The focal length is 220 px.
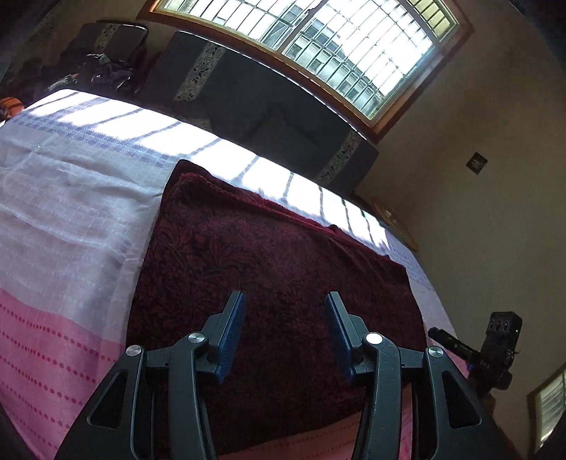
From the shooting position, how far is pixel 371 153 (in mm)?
1339

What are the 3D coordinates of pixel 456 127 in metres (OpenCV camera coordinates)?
(1.617, -1.041, 1.361)

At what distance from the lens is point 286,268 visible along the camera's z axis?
202mm

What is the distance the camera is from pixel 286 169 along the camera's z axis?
53.0 centimetres

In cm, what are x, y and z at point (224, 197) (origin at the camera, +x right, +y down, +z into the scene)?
(-5.7, -4.0, 20.1)

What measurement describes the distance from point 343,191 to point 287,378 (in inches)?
57.38

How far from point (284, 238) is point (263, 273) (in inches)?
2.09

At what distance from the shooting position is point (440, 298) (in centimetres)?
134.6

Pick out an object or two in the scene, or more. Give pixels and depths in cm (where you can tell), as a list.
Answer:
- dark red patterned cloth [276,255]: 20.4 cm
- bed sheet [64,219]

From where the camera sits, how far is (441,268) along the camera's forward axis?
140.5 centimetres

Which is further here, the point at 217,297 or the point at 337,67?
the point at 337,67

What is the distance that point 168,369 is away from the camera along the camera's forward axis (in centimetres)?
6.1

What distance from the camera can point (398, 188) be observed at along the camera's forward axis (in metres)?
1.796

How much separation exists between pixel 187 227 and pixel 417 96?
1.880 meters

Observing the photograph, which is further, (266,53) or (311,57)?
(311,57)

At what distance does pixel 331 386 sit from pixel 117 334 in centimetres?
18.0

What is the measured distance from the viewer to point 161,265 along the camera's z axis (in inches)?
5.30

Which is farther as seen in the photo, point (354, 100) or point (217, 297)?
point (354, 100)
